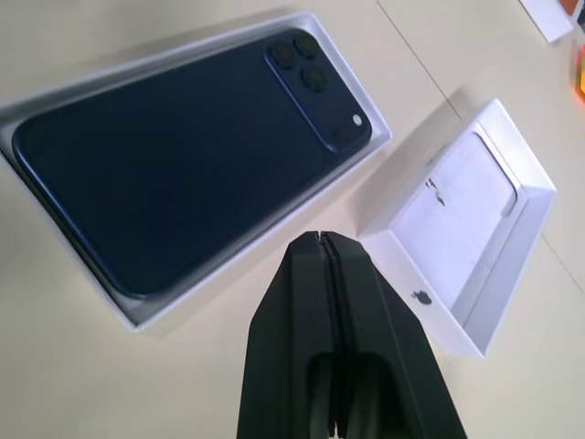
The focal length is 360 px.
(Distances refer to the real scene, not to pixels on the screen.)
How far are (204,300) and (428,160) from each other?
0.173 meters

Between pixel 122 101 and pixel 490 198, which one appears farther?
pixel 490 198

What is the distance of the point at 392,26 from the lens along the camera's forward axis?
271mm

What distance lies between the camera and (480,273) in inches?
9.43

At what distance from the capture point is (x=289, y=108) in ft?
0.606

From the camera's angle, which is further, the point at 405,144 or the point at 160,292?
the point at 405,144

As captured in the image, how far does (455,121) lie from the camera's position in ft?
0.904

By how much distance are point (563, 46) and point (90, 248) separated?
546 mm

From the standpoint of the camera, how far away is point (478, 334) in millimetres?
214

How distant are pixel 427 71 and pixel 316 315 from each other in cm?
27.2

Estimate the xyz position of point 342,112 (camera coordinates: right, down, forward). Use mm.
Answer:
(31, -60, 203)

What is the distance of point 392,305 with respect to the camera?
0.224 ft

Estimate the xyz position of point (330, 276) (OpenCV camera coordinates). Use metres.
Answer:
(0.009, 0.012, 0.074)

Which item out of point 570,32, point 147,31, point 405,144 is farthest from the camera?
point 570,32

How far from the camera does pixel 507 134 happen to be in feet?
0.908

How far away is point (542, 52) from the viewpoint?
1.307 feet

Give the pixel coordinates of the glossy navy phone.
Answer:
[184,165]

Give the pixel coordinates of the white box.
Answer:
[138,315]

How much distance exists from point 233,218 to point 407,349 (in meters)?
0.106
